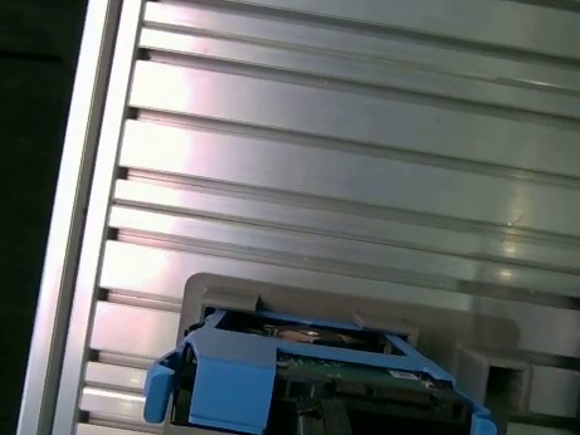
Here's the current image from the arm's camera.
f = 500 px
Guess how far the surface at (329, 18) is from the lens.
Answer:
32.9 cm
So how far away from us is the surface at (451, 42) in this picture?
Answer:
33.1 cm
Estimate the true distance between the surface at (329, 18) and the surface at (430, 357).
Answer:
23.1 cm
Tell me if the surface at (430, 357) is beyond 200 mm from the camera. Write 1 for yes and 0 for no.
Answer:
1
